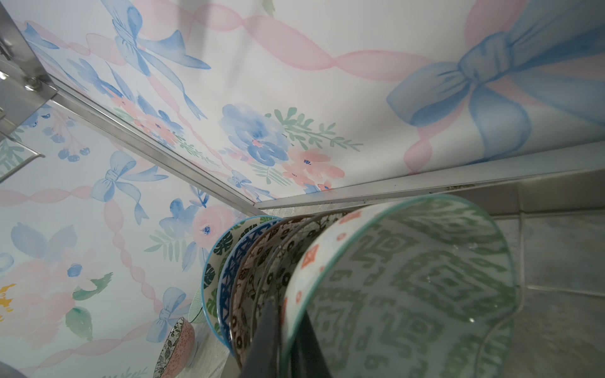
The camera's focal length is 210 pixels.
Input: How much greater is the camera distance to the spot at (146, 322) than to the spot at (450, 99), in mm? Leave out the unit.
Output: 434
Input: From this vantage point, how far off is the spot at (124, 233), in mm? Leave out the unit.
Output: 607
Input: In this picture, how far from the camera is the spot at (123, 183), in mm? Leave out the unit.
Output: 620
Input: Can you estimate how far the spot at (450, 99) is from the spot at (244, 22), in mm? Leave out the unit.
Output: 195
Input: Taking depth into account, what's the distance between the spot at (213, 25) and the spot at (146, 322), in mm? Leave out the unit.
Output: 725
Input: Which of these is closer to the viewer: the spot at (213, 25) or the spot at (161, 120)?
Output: spot at (213, 25)
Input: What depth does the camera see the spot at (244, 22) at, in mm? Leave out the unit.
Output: 202
